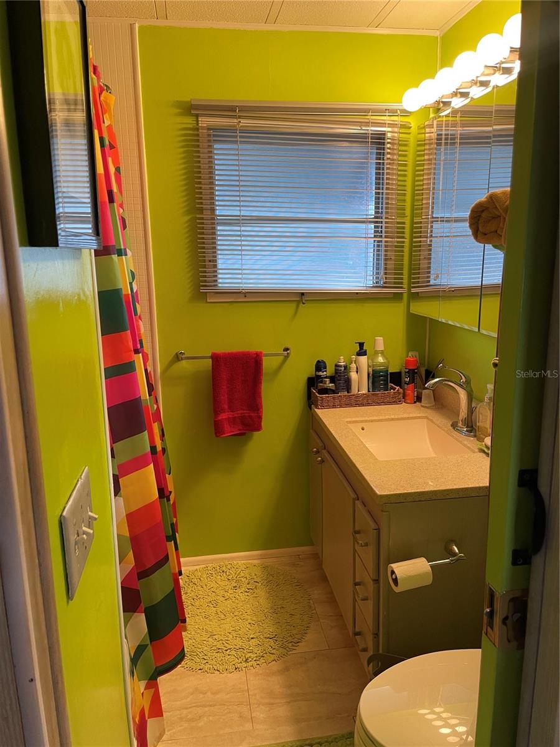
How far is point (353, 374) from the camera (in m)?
2.357
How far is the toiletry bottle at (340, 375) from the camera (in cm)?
244.8
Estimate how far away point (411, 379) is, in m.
2.367
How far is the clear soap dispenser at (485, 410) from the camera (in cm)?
195.9
